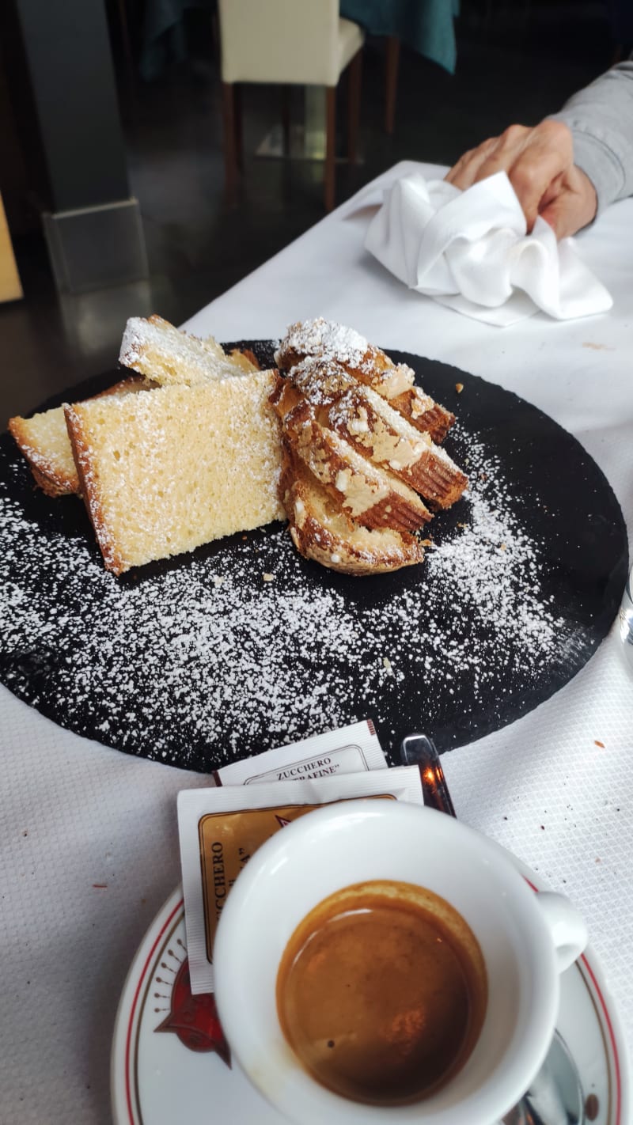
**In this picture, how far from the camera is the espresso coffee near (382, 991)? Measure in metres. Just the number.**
0.239

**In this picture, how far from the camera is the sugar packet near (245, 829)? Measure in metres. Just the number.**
0.278

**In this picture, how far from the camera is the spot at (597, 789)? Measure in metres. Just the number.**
0.307

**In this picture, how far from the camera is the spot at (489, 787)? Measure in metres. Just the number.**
0.308

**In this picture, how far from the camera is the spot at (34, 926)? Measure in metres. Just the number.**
0.278

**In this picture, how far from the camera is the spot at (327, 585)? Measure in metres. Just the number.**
0.366

